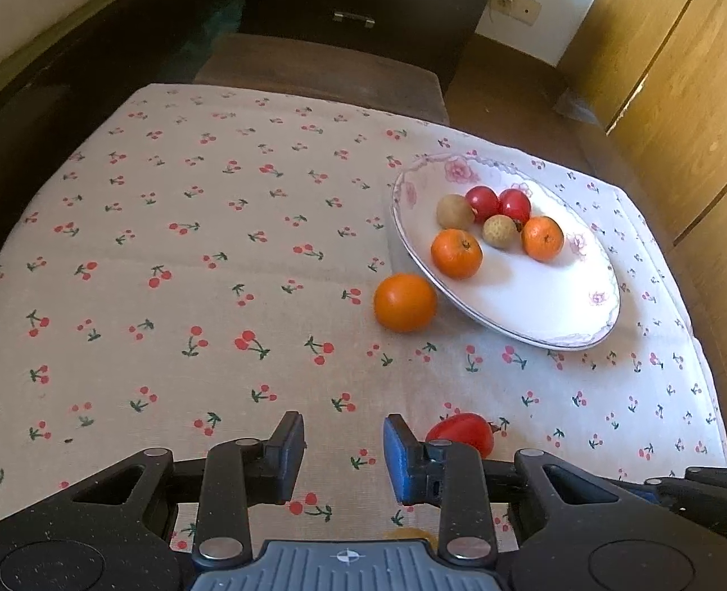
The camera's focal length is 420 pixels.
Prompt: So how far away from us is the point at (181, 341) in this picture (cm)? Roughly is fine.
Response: 20 centimetres

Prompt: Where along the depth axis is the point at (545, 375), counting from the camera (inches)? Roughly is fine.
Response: 10 inches

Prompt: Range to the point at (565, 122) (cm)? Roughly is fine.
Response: 119 centimetres

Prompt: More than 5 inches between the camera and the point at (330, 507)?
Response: Yes

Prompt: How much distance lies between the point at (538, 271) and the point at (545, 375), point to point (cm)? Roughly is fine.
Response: 9 centimetres

